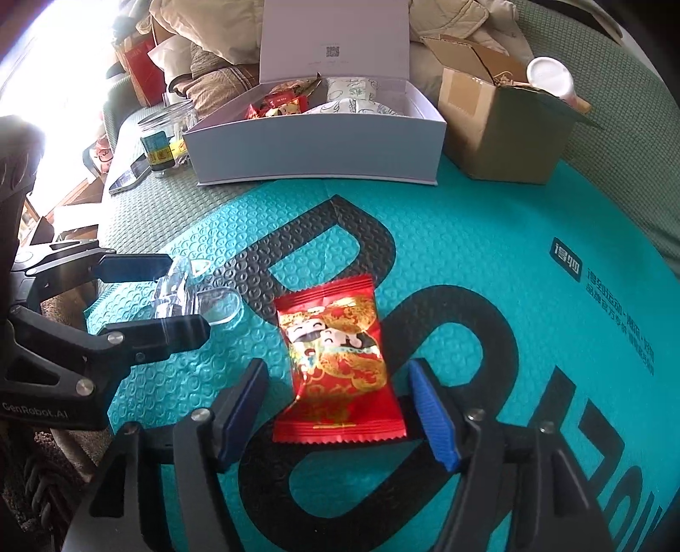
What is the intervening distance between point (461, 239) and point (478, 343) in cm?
7.8

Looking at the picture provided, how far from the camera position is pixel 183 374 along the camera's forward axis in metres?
0.12

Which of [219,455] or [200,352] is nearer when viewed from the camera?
[219,455]

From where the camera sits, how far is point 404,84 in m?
0.28

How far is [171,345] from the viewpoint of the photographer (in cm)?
9.9

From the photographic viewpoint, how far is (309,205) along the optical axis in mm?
188

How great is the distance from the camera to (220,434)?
0.07 meters

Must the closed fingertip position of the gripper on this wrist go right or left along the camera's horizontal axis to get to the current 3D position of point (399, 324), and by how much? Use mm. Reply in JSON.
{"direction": "right", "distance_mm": 32}

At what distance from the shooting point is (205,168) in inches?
7.78

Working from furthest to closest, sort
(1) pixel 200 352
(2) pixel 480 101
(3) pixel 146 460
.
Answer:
(2) pixel 480 101
(1) pixel 200 352
(3) pixel 146 460

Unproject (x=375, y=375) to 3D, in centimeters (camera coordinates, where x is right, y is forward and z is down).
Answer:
(1.5, 10.1, 3.3)

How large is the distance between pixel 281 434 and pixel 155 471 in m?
0.06

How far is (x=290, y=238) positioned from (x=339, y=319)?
0.253ft

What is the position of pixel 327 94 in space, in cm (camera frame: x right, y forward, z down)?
(-1.4, 27.4, -26.5)

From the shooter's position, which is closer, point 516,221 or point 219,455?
point 219,455

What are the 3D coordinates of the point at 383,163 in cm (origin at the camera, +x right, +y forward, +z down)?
(3.7, 19.0, -10.4)

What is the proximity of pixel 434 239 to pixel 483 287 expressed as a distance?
0.05 m

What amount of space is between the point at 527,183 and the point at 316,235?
0.26 metres

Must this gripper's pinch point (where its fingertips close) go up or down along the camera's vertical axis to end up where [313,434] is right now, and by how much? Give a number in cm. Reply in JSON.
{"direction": "down", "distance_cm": 2.1}

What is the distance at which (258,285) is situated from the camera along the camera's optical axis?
15.0cm

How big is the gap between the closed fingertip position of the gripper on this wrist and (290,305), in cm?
4.0

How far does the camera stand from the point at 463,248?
164mm

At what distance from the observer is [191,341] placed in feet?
0.36

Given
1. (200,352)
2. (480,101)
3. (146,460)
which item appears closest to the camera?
(146,460)

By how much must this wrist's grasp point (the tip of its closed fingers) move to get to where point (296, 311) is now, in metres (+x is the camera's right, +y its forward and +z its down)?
(-0.022, 0.001, -0.027)

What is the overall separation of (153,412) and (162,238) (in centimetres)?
14.4

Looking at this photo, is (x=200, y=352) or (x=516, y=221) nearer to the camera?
(x=200, y=352)
